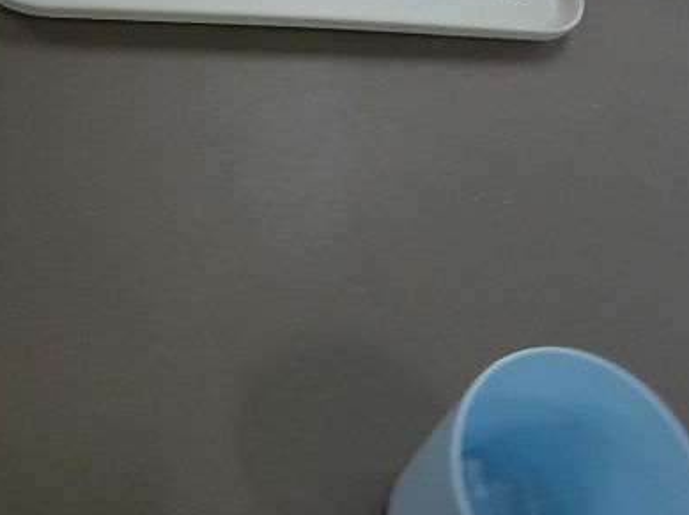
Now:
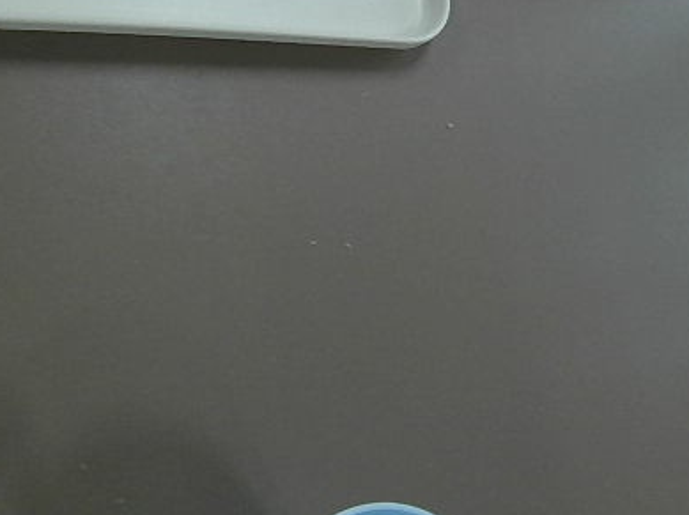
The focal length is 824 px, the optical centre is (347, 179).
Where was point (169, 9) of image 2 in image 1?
[332, 11]
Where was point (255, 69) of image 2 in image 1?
[409, 58]
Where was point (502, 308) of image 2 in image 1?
[661, 267]
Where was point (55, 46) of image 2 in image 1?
[241, 39]
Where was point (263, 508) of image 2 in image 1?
[440, 422]
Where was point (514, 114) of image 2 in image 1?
[656, 99]
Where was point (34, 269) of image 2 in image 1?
[230, 208]
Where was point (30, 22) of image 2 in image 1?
[221, 17]
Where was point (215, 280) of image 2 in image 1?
[384, 225]
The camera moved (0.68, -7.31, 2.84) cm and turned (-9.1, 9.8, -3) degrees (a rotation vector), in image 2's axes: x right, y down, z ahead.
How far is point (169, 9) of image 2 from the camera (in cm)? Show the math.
In image 1: (332, 11)
Lens distortion: small
Without the rotation = (332, 11) rotated by (9.1, -9.8, 3) degrees = (198, -140)
Disparity in y = -140 - 9 = -149 px
Pixels from centre = -140 - 179 = -319 px
Depth = (focal length * move down - pixels from centre * move ahead) / disparity = (824 * (-7.31) - (-319) * 2.84) / (-149) = (-6023.44 - (-905.96)) / (-149) = -5117.48 / (-149) = 34.3 cm
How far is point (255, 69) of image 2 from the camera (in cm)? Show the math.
In image 1: (409, 58)
Lens distortion: small
Without the rotation = (409, 58) rotated by (9.1, -9.8, 3) degrees = (277, -81)
Disparity in y = -81 - 69 = -150 px
Pixels from centre = -81 - 179 = -260 px
Depth = (focal length * move down - pixels from centre * move ahead) / disparity = (824 * (-7.31) - (-260) * 2.84) / (-150) = (-6023.44 - (-738.4)) / (-150) = -5285.04 / (-150) = 35.2 cm
